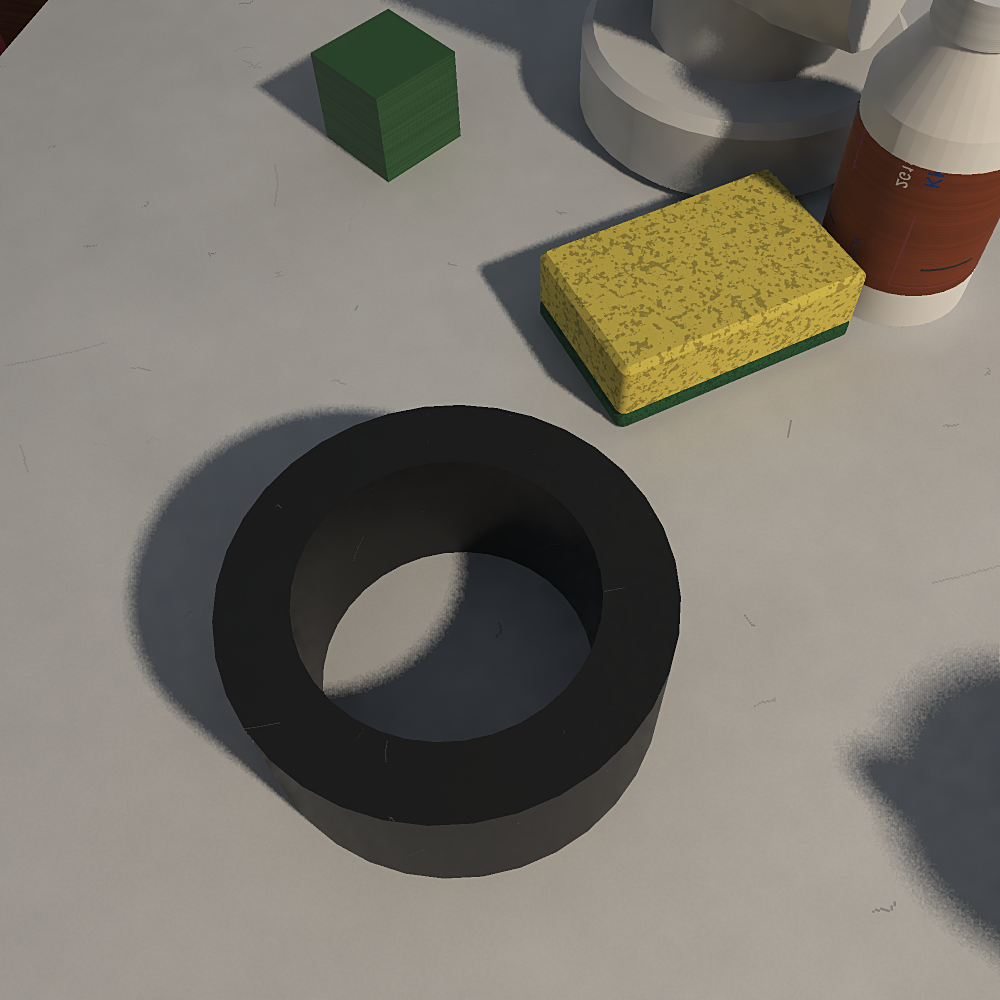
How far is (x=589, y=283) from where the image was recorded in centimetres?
33.9

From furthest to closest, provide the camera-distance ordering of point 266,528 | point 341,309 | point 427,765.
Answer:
1. point 341,309
2. point 266,528
3. point 427,765

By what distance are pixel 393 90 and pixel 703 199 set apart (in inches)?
4.61

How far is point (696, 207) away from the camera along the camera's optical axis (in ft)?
1.166

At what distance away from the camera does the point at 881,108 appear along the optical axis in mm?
309

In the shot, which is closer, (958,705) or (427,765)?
(427,765)

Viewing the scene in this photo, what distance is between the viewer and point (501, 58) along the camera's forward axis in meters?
0.447

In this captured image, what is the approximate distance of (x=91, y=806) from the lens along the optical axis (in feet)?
0.929

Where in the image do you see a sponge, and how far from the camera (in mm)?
(697, 295), 335 mm

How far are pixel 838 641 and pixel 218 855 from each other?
0.582 ft

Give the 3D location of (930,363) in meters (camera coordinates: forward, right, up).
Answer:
(0.355, 0.142, 0.045)

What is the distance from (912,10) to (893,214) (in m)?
0.186

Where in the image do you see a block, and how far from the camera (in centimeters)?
[388, 93], 38.0 centimeters

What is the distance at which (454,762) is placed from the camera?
0.238 m

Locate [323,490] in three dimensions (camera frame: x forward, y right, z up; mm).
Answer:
(277, -46, 2)

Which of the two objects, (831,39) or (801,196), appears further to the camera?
(801,196)

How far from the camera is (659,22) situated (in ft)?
1.273

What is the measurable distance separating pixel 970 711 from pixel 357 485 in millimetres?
176

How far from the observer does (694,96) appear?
37.7 centimetres
